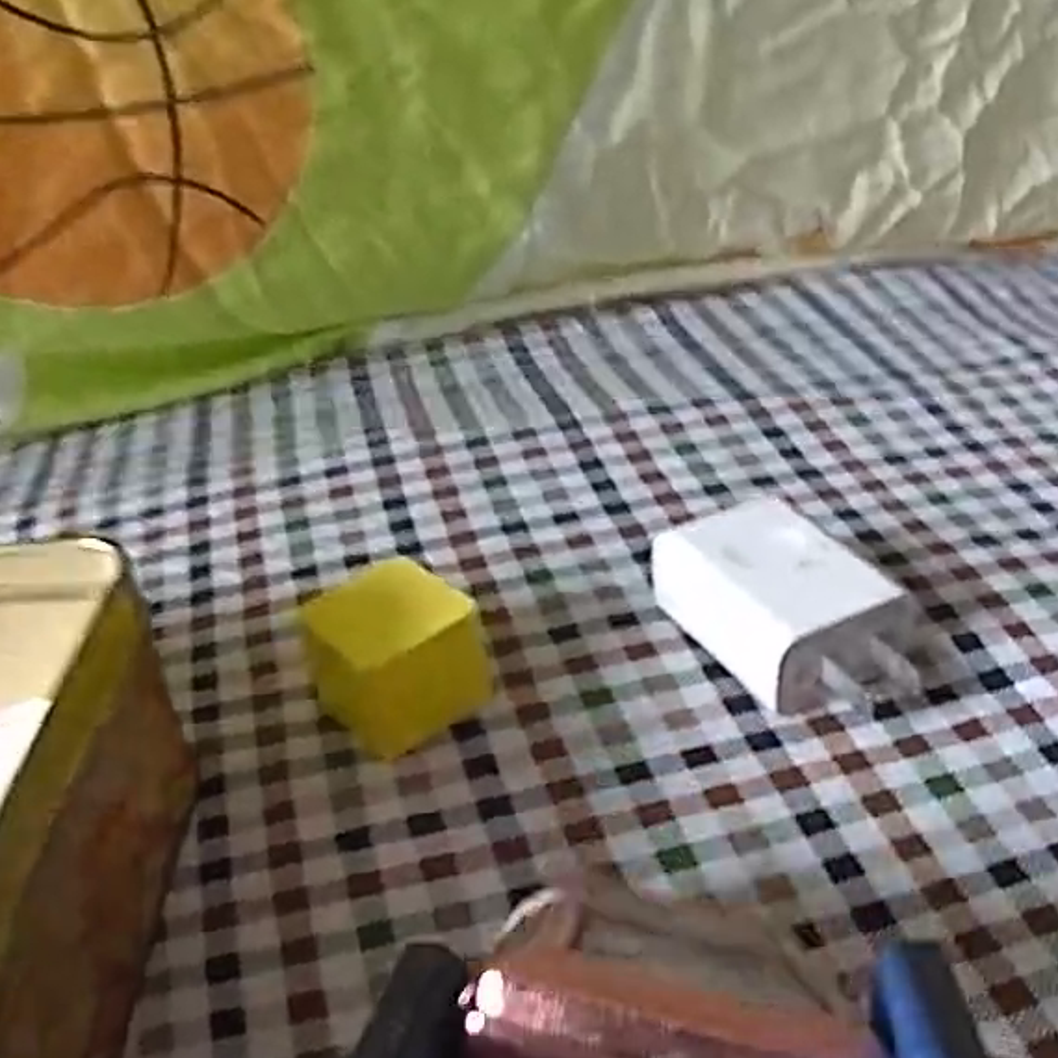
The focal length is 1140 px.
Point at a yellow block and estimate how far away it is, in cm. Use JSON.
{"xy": [398, 645], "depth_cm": 21.5}
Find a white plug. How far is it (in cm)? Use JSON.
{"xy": [799, 619], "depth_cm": 22.4}
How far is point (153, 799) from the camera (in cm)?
18.9
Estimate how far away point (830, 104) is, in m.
0.38
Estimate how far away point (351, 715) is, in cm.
22.4
